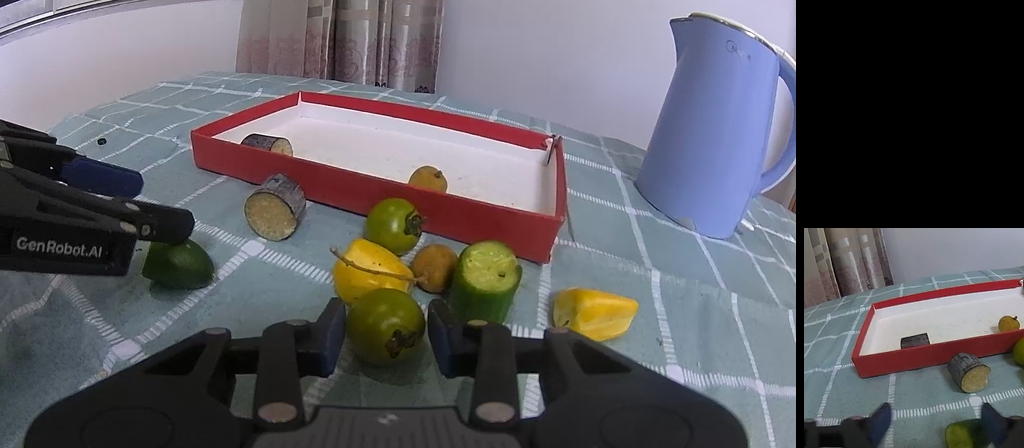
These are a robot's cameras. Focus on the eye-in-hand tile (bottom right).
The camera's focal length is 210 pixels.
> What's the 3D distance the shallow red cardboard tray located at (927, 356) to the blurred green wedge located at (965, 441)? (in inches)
Roughly 5.4 inches in a straight line.
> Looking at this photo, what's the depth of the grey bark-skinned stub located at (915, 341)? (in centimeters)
Its depth is about 25.9 centimeters.
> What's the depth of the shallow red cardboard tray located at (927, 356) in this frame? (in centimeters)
About 25.5 centimeters.
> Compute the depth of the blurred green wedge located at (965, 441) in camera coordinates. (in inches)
Maybe 5.1 inches.
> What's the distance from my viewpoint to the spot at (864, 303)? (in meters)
Maybe 0.529 meters.
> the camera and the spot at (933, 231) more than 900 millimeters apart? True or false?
True.
